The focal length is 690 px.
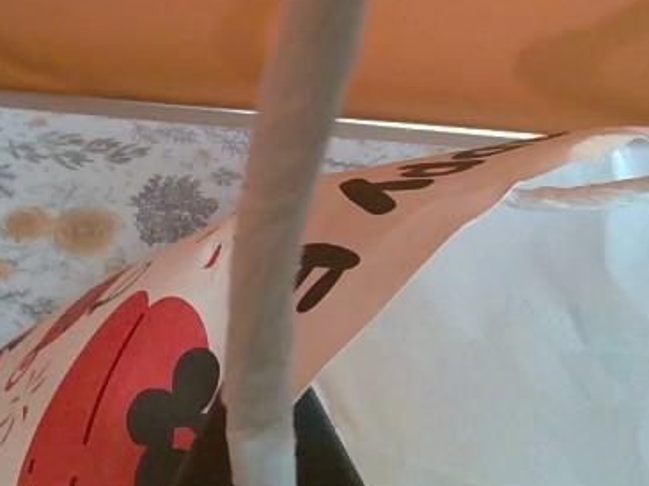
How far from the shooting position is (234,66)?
1.727ft

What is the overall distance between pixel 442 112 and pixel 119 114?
254 millimetres

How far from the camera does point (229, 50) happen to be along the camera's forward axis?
0.52 metres

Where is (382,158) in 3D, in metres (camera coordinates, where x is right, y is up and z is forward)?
(0.041, 0.061, 0.505)

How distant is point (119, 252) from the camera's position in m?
0.43

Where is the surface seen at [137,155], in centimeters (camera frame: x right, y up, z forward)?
(-13.6, 6.3, 48.8)

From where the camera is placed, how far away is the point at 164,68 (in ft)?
1.74

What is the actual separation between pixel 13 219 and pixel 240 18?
0.21m

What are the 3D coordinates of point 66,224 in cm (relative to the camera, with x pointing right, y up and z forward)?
(-17.0, 1.2, 44.3)

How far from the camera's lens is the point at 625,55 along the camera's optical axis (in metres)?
0.51

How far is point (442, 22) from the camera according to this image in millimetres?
492

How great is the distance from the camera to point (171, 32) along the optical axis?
50.5 cm

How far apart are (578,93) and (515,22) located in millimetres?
84

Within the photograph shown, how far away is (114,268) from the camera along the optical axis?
0.42 m

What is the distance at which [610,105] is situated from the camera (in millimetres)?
543
